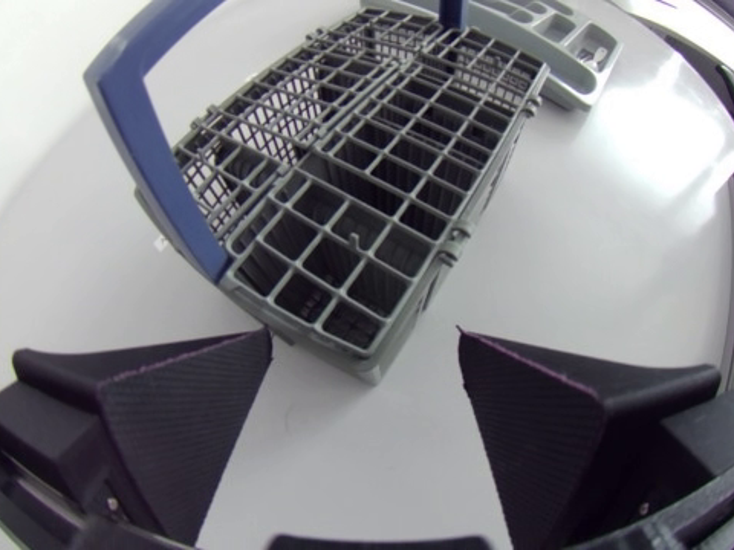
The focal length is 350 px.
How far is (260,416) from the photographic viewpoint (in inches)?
8.42

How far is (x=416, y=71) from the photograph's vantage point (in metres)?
0.166

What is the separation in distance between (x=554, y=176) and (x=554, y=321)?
14.2 centimetres

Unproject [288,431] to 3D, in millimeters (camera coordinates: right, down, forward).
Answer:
(-52, 105, 210)

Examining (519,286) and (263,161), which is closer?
(263,161)

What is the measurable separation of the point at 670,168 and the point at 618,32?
41.2cm

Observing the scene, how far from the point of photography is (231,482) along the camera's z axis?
195 mm

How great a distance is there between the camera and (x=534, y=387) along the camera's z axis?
0.059m

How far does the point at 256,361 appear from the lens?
9.8 centimetres

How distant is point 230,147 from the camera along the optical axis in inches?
6.02

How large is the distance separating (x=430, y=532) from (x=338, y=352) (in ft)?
0.543

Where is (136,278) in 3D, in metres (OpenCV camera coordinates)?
(-0.205, 0.007, 0.260)

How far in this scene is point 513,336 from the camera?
227 mm

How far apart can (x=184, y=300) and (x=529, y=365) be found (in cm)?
25.9

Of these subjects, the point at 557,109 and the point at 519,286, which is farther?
the point at 557,109

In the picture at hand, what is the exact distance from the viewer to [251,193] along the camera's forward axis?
0.441ft

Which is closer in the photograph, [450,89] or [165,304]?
[450,89]

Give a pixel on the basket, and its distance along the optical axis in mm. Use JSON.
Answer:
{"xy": [347, 199], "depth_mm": 129}
